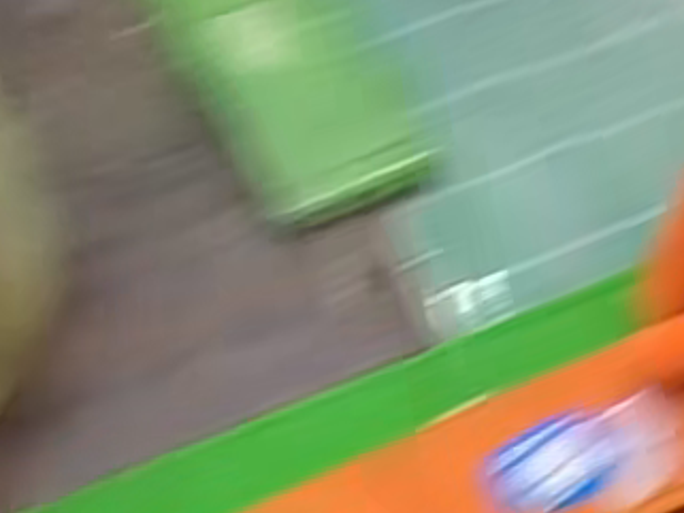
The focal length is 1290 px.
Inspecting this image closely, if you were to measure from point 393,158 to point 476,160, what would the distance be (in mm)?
30

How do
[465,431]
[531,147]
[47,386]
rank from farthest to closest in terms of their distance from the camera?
[531,147]
[47,386]
[465,431]

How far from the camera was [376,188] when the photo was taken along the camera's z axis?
0.452m

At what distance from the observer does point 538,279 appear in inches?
17.39

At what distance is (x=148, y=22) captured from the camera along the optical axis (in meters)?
0.491

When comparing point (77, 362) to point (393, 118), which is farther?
point (393, 118)

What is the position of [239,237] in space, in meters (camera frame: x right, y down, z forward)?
(-0.035, -0.007, 0.443)

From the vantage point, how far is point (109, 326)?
0.429 metres

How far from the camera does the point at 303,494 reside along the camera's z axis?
0.366 m

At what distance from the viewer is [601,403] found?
381 mm

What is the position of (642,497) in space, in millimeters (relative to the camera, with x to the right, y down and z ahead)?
(84, 67, 366)

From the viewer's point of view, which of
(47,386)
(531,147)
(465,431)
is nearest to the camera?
(465,431)

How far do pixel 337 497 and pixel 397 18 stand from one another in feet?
0.682

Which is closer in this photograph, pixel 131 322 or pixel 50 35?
pixel 131 322

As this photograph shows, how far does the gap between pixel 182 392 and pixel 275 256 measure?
5.6cm

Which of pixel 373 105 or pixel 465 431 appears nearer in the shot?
pixel 465 431

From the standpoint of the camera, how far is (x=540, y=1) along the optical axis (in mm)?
508

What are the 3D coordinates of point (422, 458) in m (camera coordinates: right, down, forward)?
(0.023, 0.058, 0.370)

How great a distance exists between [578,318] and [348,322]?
7.6 cm

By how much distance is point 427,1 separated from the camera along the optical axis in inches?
19.71

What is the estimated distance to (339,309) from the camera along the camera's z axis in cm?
43.4

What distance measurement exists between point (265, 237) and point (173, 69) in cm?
8.1

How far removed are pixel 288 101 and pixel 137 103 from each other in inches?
2.41
